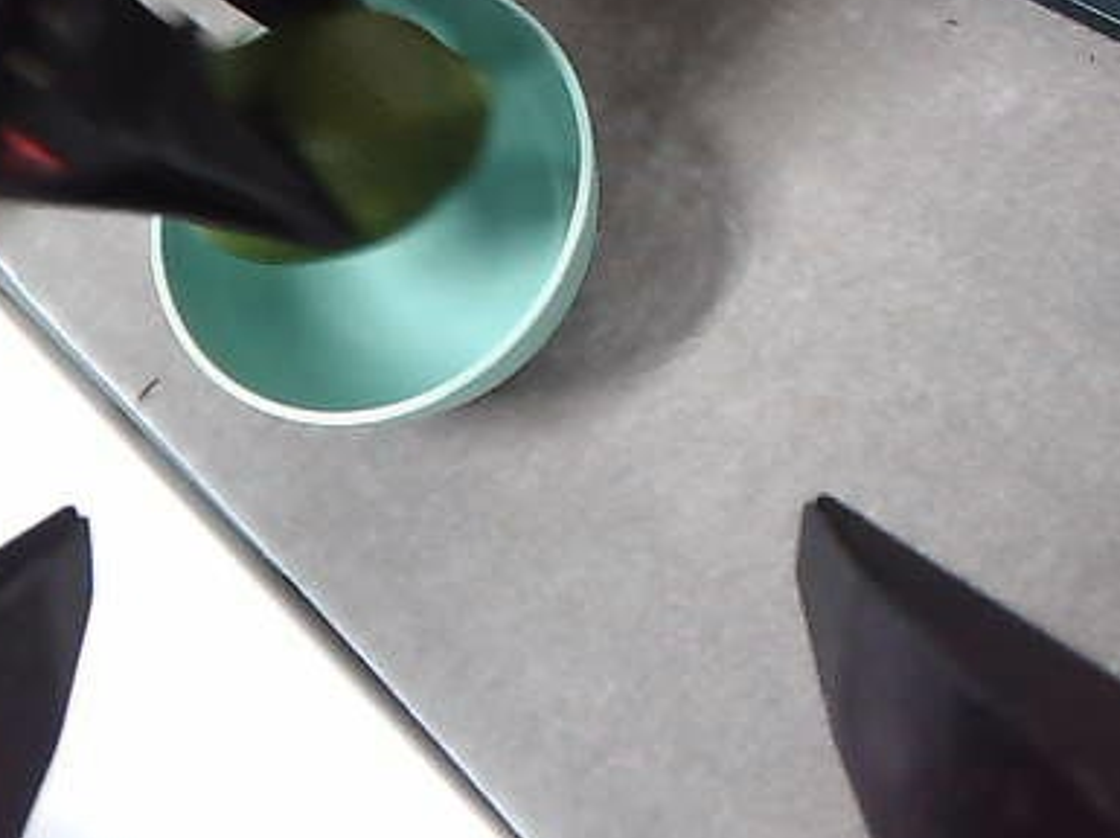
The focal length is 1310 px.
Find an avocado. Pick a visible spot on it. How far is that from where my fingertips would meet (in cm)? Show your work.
Where the fingertips would meet: pixel (455, 544), depth ≈ 12.3 cm
Avocado: pixel (356, 117), depth ≈ 27.1 cm
Ahead = object depth - fingertip depth = 27.1 - 12.3 = 14.8 cm
Right of the fingertips ≈ -1.9 cm
Down from the fingertips ≈ -5.3 cm
Straight-line distance = sqrt(ahead^2 + right^2 + down^2) = sqrt(14.8^2 + (-1.9)^2 + (-5.3)^2) = 15.8 cm
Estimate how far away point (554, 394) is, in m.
0.349
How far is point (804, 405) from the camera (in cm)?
32.5
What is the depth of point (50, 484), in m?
0.396
